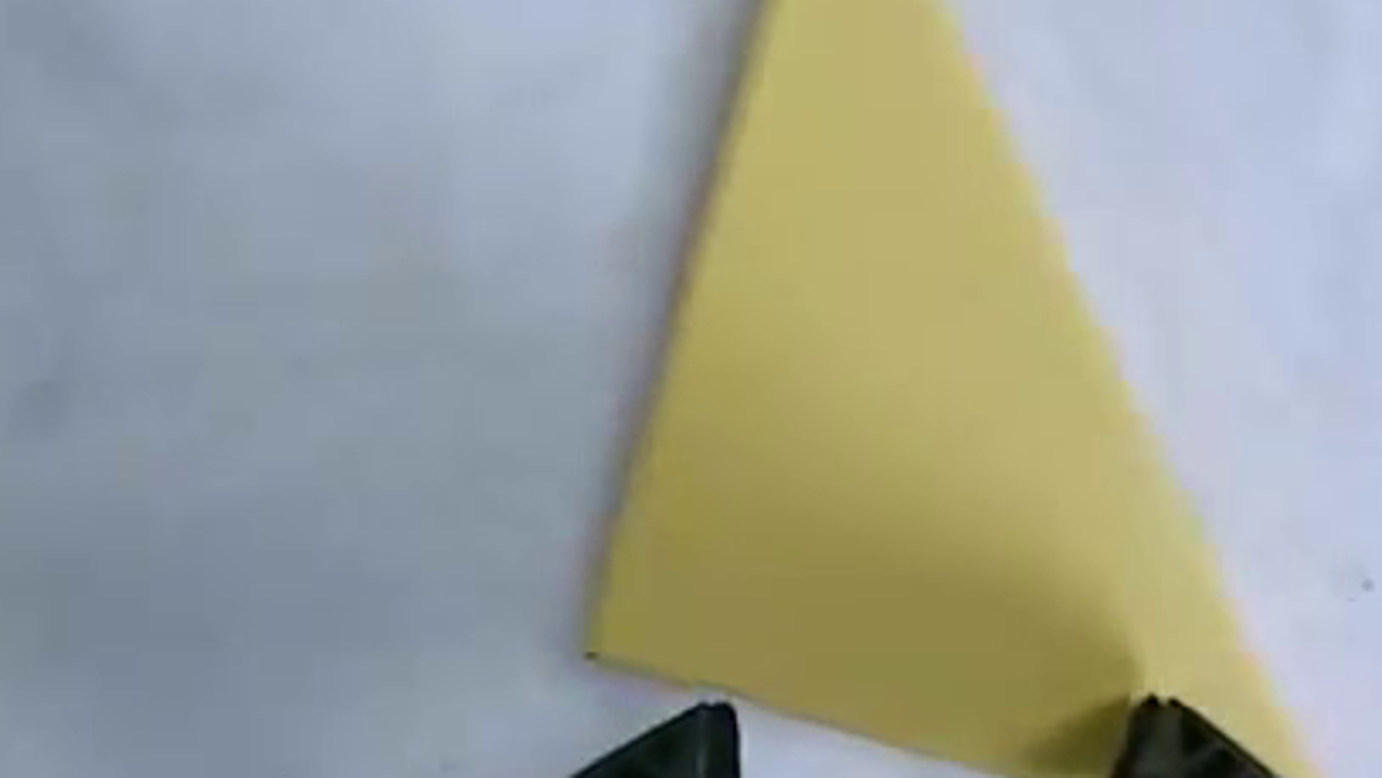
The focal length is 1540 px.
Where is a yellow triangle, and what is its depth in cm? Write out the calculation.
Position in the image: (904, 528)
Edges: (623, 502), (1075, 284)
Apparent size = sqrt((1075 - 623)^2 + (502 - 284)^2) = 502 px
Physical size ≈ 4.6 cm
Depth = focal length * physical size / apparent size = 1540 * 4.6 / 502 = 14.1 cm
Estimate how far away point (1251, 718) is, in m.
0.151
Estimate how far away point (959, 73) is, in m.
0.132
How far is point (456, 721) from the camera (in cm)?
15.6
